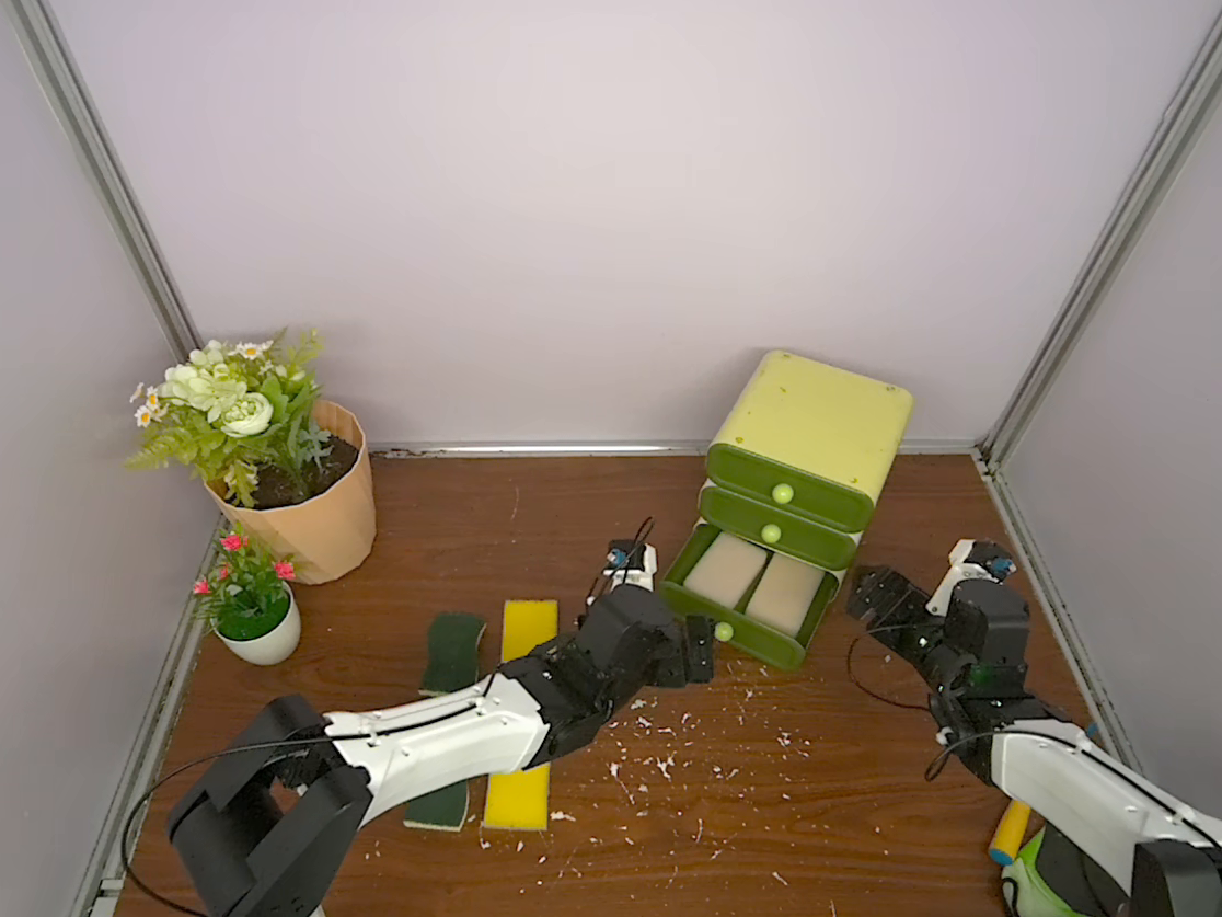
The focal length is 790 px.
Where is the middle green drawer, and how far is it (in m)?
(736, 512), 0.974 m
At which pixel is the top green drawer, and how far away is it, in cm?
(772, 481), 92.5 cm
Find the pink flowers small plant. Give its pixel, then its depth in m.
(249, 593), 0.955 m
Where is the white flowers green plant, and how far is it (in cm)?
(245, 415), 84.3 cm
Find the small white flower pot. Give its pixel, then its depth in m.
(276, 645), 0.949 m
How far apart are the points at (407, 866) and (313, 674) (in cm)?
27.2
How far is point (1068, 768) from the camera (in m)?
0.559
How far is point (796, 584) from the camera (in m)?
1.027
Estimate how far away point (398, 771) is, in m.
0.500
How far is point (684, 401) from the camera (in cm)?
116.6
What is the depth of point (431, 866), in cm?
84.8
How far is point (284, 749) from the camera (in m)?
0.480
